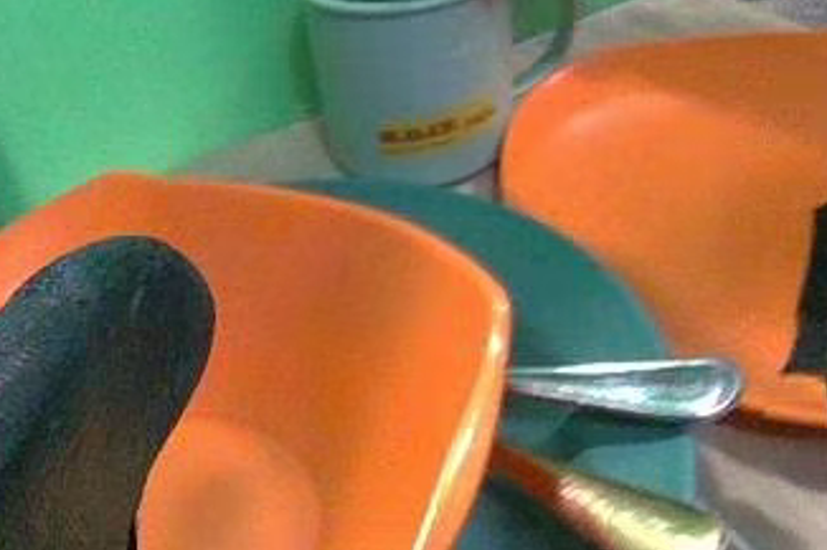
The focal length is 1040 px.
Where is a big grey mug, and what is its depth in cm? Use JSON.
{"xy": [414, 8], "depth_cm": 36.6}
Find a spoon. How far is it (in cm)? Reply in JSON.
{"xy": [701, 389], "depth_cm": 24.8}
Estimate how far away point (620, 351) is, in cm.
27.1
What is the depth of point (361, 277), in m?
0.277
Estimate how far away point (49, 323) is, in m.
0.076
